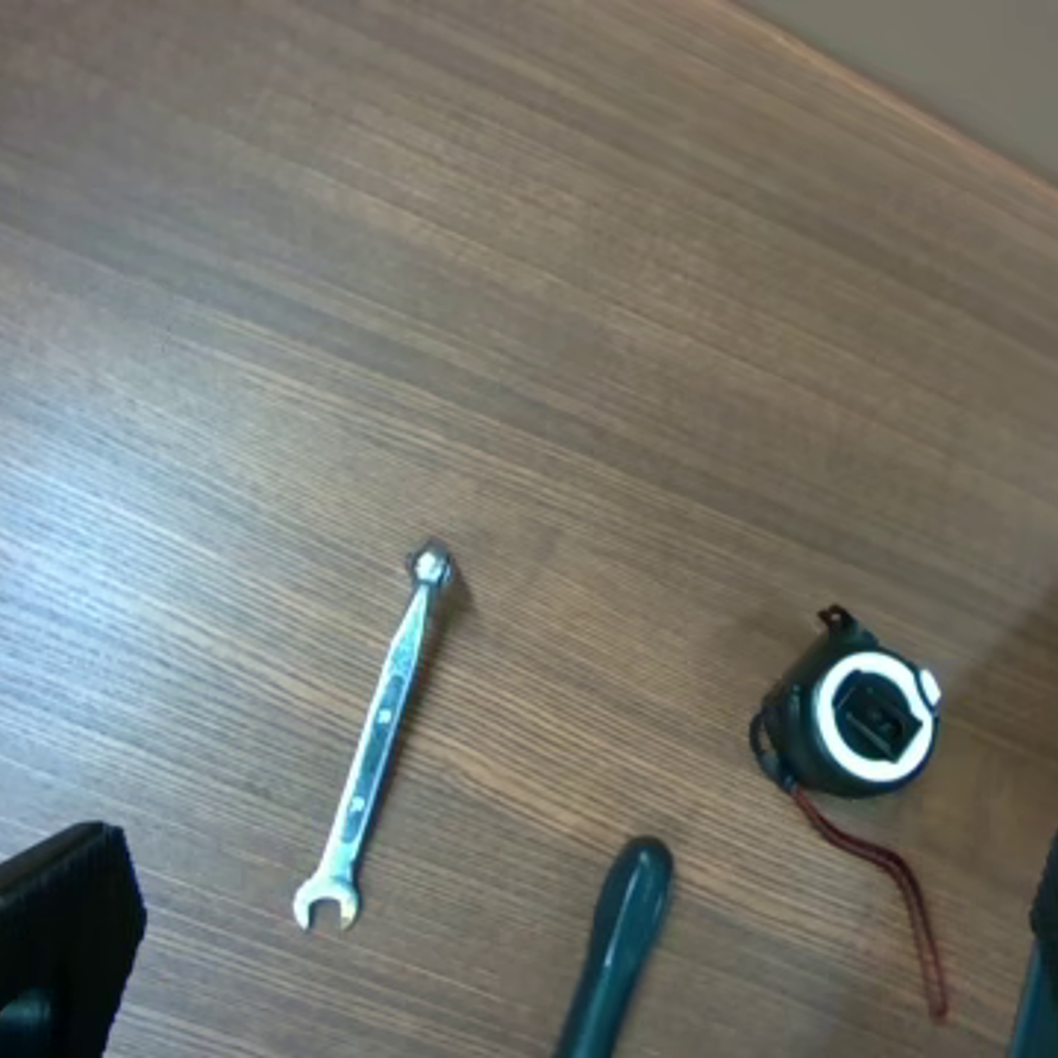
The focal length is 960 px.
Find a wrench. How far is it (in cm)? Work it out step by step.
Position in the image: (330, 886)
Opposite edges: (328, 896), (426, 545)
Size in the image = √((426 − 328)² + (896 − 545)²) = 364 px
True size ≈ 12.0 cm
Depth = focal length × true size / size in the image = 960 × 12.0 / 364 = 31.6 cm
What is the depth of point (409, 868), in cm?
31.4
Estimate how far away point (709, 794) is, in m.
0.345
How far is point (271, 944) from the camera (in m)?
0.299
